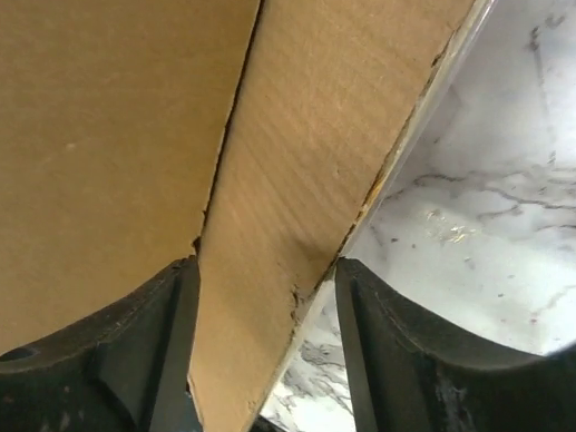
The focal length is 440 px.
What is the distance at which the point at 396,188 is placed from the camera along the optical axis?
18.3cm

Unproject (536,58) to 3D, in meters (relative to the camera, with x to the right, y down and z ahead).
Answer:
(0.079, -0.050, 0.138)

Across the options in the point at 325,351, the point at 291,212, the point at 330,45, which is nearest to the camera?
the point at 330,45

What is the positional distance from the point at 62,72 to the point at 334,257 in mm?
105

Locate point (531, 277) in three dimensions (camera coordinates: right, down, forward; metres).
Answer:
(0.091, 0.023, 0.163)

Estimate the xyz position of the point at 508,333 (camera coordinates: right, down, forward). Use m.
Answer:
(0.089, 0.047, 0.176)

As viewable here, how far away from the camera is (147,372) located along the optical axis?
9.2 centimetres

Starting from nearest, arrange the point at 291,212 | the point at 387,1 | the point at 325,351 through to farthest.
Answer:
the point at 387,1, the point at 291,212, the point at 325,351

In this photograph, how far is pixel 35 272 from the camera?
17.6 cm

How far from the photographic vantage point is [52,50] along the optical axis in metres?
0.130

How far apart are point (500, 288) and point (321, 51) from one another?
0.373 ft

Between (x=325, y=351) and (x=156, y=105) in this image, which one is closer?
(x=156, y=105)

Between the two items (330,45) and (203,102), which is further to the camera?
(203,102)

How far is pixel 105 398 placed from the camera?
71 mm

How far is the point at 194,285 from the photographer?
0.138 metres

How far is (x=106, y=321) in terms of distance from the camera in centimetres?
9.1

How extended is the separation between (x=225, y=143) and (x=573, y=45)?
0.137 metres

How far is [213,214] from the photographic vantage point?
22.0 centimetres

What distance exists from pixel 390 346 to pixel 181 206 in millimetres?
153

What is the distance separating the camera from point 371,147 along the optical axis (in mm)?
132

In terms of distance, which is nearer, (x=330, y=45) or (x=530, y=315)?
(x=330, y=45)

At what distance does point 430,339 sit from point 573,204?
10.1 cm

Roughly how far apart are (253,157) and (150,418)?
115 millimetres
